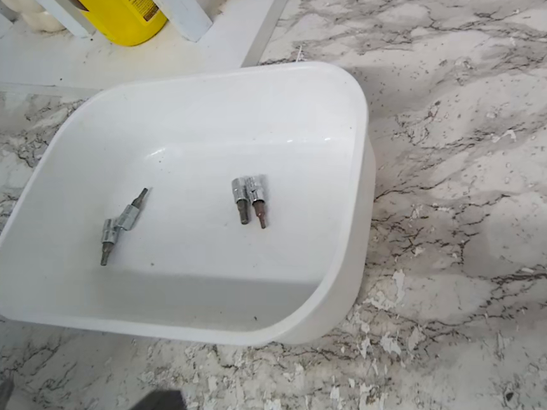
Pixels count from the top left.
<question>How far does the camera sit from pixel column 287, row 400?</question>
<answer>About 25.7 cm</answer>
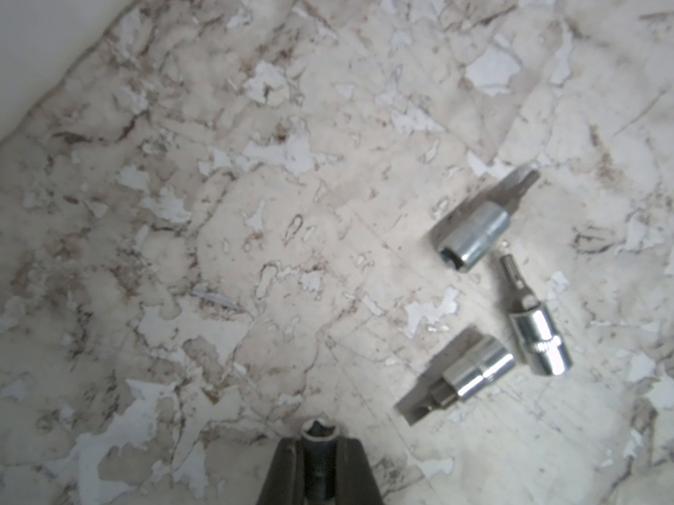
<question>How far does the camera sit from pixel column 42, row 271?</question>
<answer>About 8.6 cm</answer>
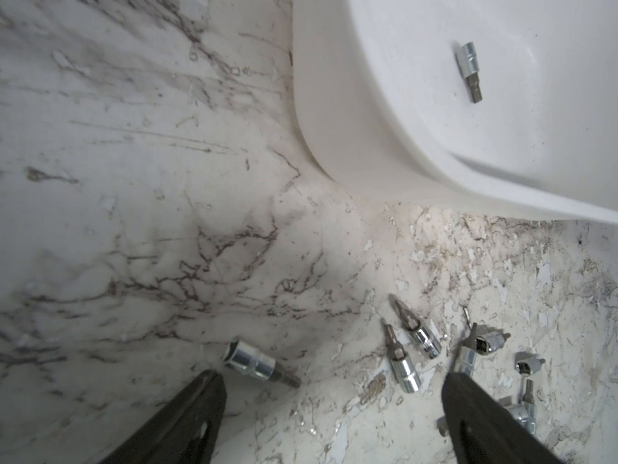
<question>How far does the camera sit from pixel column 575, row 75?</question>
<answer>About 18.6 cm</answer>
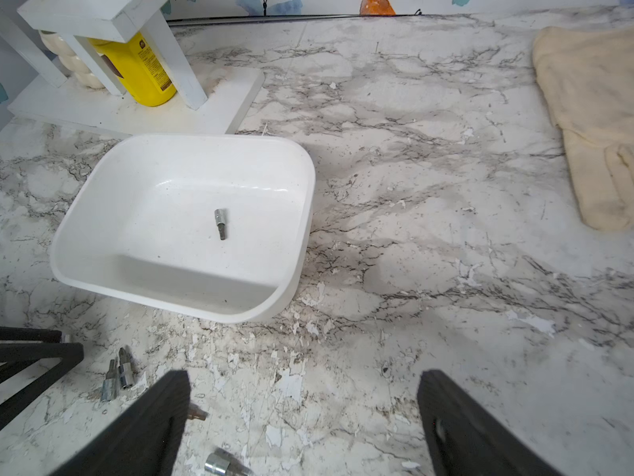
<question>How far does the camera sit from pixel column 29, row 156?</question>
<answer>About 39.3 cm</answer>
